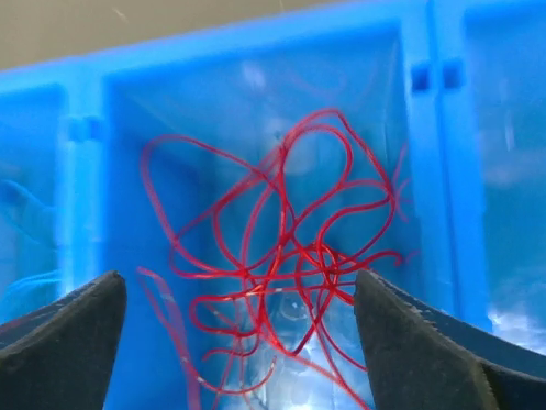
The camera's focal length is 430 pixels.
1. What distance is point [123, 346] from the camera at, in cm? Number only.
19.4
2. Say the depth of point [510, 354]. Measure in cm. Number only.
8.2
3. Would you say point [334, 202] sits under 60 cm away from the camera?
Yes
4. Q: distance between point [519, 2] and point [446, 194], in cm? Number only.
7.6
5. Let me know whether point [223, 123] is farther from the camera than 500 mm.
No
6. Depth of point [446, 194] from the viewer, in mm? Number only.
156
